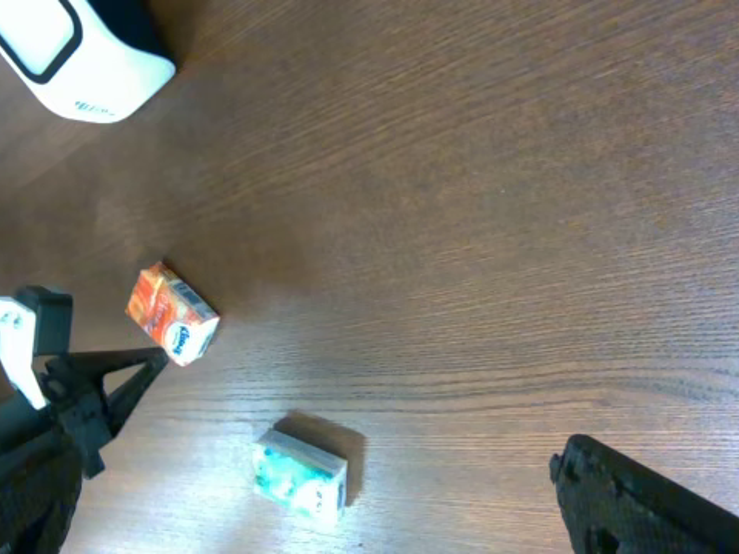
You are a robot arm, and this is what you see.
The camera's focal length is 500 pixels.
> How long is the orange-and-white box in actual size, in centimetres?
~8.0 centimeters
